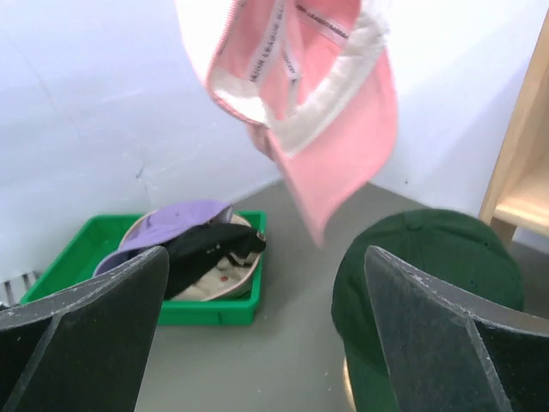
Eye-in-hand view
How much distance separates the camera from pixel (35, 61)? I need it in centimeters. 54.4 centimeters
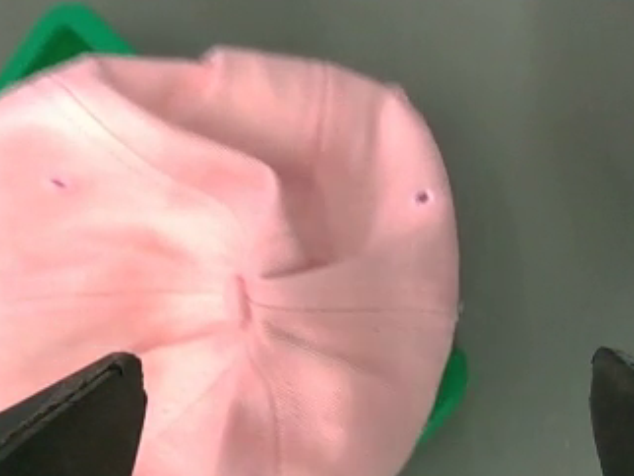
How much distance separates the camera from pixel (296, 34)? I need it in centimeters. 37.1 centimeters
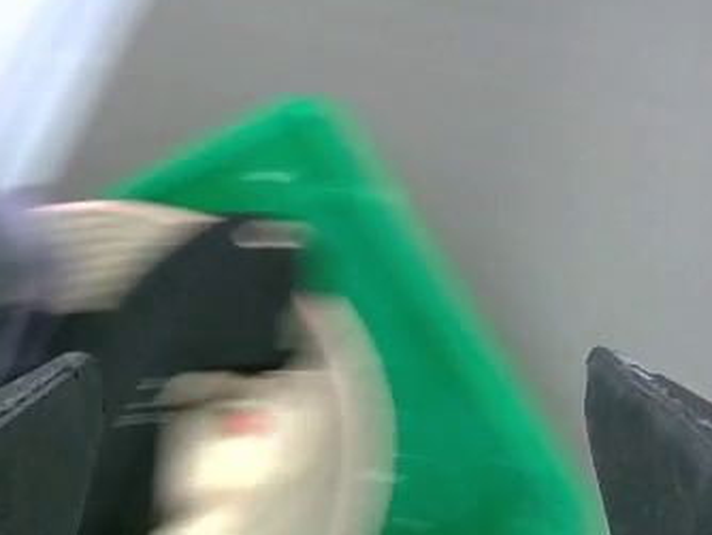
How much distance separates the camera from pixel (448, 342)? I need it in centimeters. 36.8 centimeters
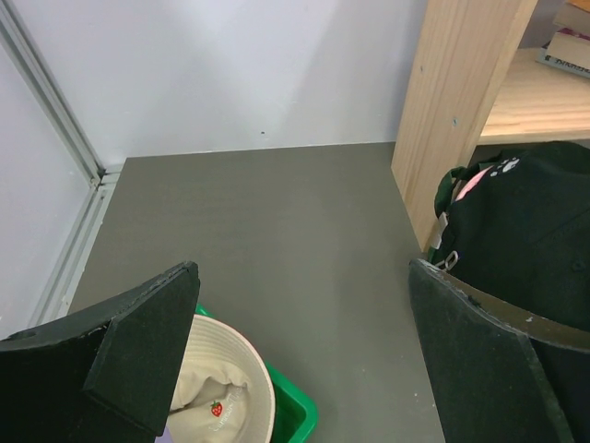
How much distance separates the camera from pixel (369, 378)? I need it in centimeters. 42.7 centimeters
